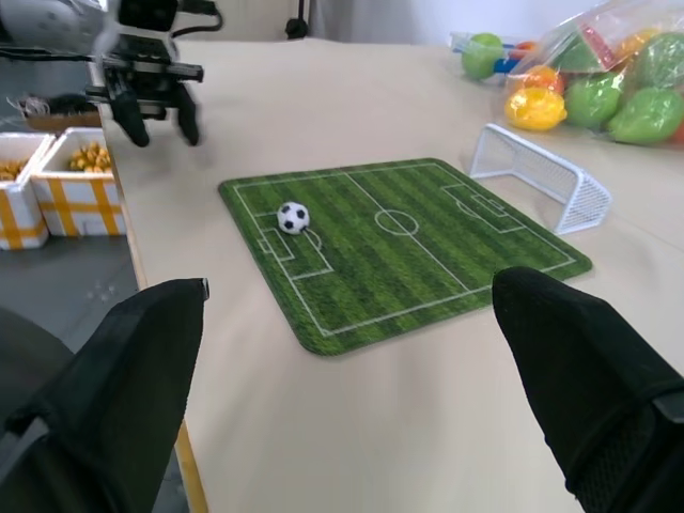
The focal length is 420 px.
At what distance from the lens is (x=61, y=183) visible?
1.406 metres

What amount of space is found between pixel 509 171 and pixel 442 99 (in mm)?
254

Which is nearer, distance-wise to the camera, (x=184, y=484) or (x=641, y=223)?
(x=184, y=484)

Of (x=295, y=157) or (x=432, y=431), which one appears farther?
(x=295, y=157)

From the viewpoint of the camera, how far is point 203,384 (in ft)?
0.645

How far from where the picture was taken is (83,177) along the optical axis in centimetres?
140.5

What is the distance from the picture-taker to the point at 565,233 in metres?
0.349

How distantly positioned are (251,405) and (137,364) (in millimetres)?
134

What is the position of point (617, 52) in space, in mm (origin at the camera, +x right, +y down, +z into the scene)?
(372, -267, 548)

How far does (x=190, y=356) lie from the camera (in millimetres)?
90

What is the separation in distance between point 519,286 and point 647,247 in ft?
1.131

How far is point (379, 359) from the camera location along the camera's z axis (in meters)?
0.219

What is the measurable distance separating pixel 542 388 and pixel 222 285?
202mm

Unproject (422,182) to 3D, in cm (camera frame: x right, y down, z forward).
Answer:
(8.2, -6.9, 39.7)

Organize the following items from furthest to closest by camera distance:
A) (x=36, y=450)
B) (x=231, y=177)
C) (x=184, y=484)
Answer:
1. (x=231, y=177)
2. (x=184, y=484)
3. (x=36, y=450)

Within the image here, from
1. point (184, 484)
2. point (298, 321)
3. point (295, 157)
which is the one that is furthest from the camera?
point (295, 157)

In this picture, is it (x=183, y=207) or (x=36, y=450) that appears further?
(x=183, y=207)

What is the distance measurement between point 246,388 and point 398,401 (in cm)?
7.2

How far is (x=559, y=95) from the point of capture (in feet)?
1.819

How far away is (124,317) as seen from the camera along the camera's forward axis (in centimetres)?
7.2

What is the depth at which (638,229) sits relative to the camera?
1.230 feet

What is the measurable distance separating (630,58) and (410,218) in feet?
1.478

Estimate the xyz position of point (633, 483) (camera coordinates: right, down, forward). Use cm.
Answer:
(4.4, 3.3, 6.1)
